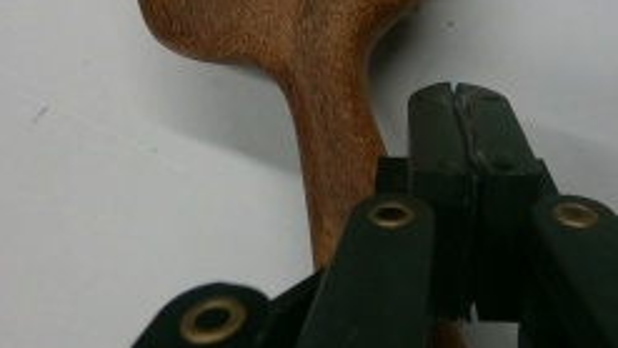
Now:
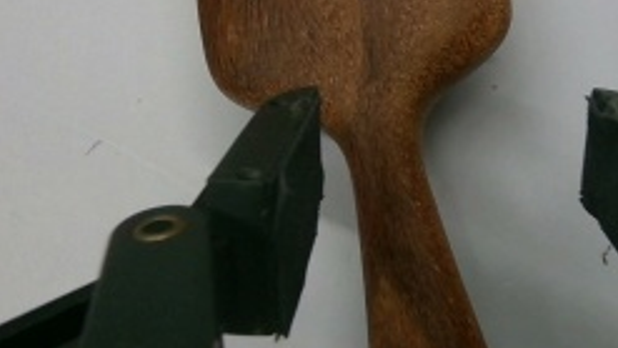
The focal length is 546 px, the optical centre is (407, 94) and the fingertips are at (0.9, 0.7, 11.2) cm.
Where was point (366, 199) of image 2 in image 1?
[307, 137]
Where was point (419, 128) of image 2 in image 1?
[361, 63]
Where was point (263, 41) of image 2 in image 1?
out of view
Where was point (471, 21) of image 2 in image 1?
out of view
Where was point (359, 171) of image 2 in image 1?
[298, 110]
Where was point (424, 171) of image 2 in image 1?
[368, 107]
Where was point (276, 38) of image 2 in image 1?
out of view
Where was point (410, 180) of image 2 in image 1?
[352, 115]
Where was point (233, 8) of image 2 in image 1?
out of view
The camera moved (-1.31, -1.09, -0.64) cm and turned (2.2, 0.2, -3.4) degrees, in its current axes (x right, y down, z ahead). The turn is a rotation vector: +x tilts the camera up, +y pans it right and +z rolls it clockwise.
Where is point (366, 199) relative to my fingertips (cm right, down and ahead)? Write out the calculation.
Same point in image 1: (307, 137)
Lens distortion: small
Without the rotation = (307, 137) rotated by (-2.2, -0.2, 3.4) degrees = (302, 152)
Parallax in x = 302 - 366 = -64 px
Pixels from centre = 302 - 407 = -105 px
Depth = (focal length * move right - pixels from centre * move ahead) / parallax = (546 * (-1.31) - (-105) * (-0.64)) / (-64) = (-715.26 - 67.2) / (-64) = -782.46 / (-64) = 12.2 cm
Right of the camera = (x - centre x) * depth / focal length = (366 - 407) * 12.2 / 546 = -0.9 cm
Down from the camera = (y - centre y) * depth / focal length = (199 - 94) * 12.2 / 546 = 2.3 cm
From the fingertips = (right, down, depth) - fingertips = (-0.9, 2.3, 12.2) - (0.9, 0.7, 11.2) = (-1.8, 1.6, 1.0) cm
Between the fingers? no
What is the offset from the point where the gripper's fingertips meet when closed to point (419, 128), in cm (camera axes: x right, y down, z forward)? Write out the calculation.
Same point in image 1: (361, 63)
Lens distortion: small
Without the rotation = (361, 63) rotated by (-2.2, -0.2, 3.4) degrees = (360, 81)
Parallax in x = 360 - 419 = -59 px
Pixels from centre = 360 - 407 = -47 px
Depth = (focal length * move right - pixels from centre * move ahead) / parallax = (546 * (-1.31) - (-47) * (-0.64)) / (-59) = (-715.26 - 30.08) / (-59) = -745.34 / (-59) = 12.6 cm
Right of the camera = (x - centre x) * depth / focal length = (419 - 407) * 12.6 / 546 = 0.3 cm
Down from the camera = (y - centre y) * depth / focal length = (128 - 94) * 12.6 / 546 = 0.8 cm
From the fingertips = (right, down, depth) - fingertips = (0.3, 0.8, 12.6) - (0.9, 0.7, 11.2) = (-0.6, 0.1, 1.4) cm
Between the fingers? maybe
